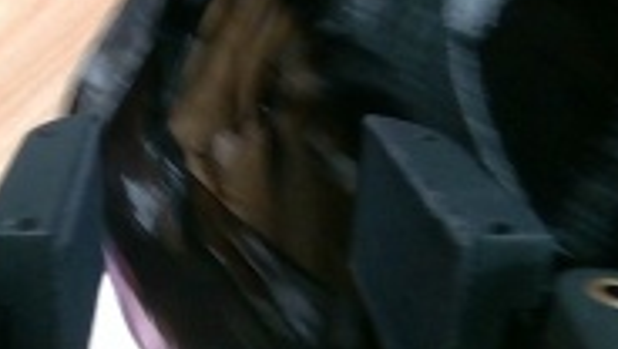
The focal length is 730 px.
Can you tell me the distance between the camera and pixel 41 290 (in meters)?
0.07

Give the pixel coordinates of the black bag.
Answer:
(263, 189)

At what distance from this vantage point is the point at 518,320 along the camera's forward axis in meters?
0.08

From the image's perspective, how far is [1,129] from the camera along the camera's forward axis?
1.248ft

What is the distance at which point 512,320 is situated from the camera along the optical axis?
0.08 meters

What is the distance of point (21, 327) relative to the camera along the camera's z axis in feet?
0.24
